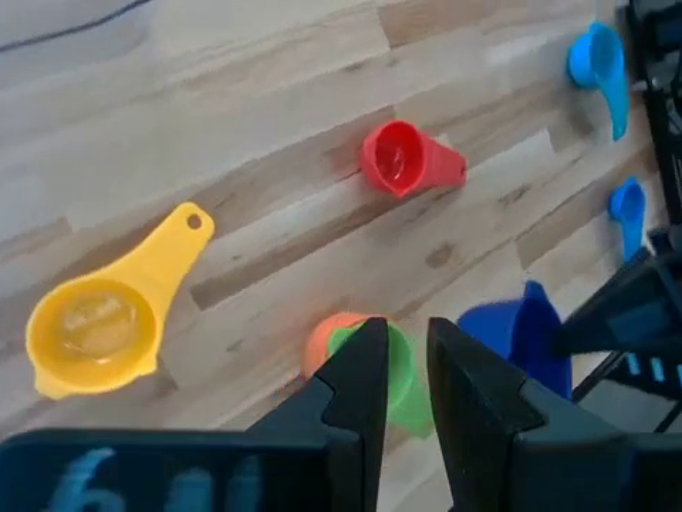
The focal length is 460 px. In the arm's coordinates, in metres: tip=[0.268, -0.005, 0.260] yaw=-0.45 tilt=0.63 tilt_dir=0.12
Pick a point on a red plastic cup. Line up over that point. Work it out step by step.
Red plastic cup: at (411, 164)
Where the gripper would land: (195, 277)
Offset right in the picture ≈ 0.184 m
Offset up in the picture ≈ 0.098 m
Picture right, in the arm's axes = (cos(yaw), sin(yaw)) = (cos(-0.45), sin(-0.45)) = (0.900, -0.435)
Picture up, in the arm's axes = (-sin(yaw), cos(yaw)) = (0.435, 0.900)
Move = offset right × picture right + offset up × picture up = 0.184 × (0.900, -0.435) + 0.098 × (0.435, 0.900) = (0.208, 0.008) m
New position = tip + move = (0.268, -0.005) + (0.208, 0.008) = (0.476, 0.003) m
Length of the move = √(0.208² + 0.008²) = 0.208 m
Already lined up (within 0.02 m)? 0.208 ≥ 0.02, so no
